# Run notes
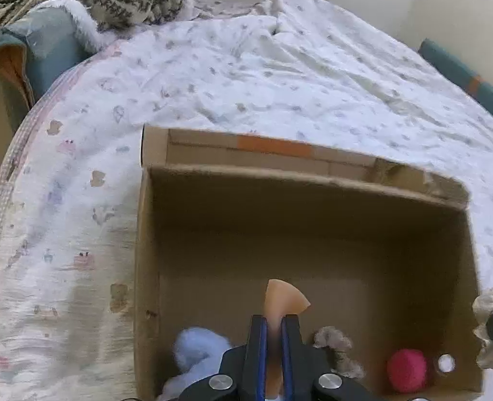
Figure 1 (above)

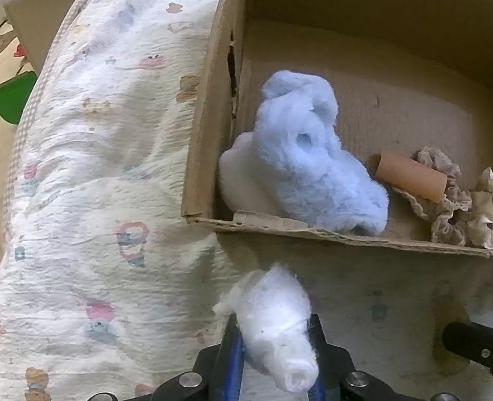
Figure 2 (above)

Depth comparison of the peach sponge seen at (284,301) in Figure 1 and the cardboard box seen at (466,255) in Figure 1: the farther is the cardboard box.
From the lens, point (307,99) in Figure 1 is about 0.633 meters away.
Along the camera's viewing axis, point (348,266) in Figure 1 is 0.288 meters out.
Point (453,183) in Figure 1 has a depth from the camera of 0.258 meters.
